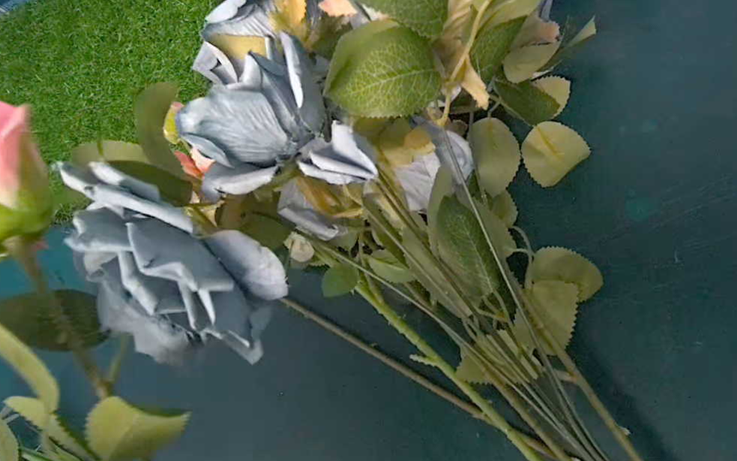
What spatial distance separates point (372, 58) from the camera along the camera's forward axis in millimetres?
197

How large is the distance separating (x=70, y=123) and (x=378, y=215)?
0.49m

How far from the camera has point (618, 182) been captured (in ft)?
0.89

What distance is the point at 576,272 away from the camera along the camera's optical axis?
0.26 meters

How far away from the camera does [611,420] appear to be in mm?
237

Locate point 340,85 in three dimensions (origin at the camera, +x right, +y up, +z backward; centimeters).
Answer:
(-1.0, 5.4, -20.5)

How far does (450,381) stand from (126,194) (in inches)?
7.36

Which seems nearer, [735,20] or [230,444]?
[735,20]

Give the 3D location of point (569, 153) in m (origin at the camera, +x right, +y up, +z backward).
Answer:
(0.119, 0.043, -0.282)

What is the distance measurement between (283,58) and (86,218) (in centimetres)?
9.5

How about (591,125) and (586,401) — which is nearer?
(586,401)

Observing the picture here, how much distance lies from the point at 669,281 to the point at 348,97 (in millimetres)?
183

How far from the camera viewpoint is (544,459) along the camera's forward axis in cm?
25.0

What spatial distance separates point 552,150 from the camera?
285 mm

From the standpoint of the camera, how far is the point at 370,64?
0.20 metres

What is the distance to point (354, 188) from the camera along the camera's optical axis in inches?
9.14
